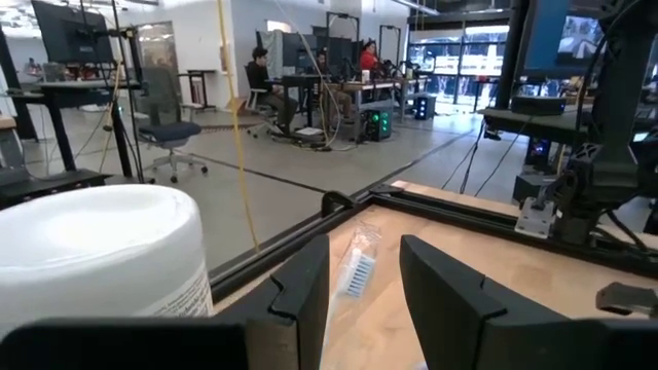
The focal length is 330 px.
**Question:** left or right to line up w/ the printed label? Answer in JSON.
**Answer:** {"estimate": "left"}

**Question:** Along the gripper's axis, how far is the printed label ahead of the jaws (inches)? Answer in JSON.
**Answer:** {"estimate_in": 1.6}

